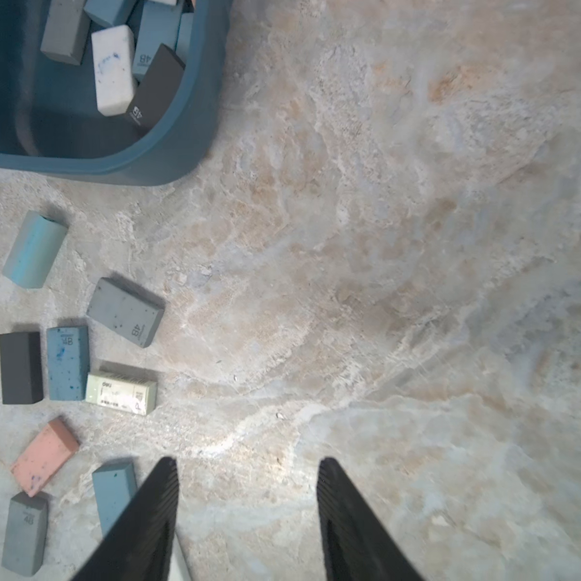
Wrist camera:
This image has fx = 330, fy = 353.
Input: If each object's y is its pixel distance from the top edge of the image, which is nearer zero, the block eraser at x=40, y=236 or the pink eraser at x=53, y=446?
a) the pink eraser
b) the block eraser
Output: b)
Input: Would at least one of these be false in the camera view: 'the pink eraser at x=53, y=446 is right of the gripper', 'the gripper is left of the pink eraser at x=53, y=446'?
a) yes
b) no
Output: a)
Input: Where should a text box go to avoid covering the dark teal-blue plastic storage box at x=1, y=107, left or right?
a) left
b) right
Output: b)
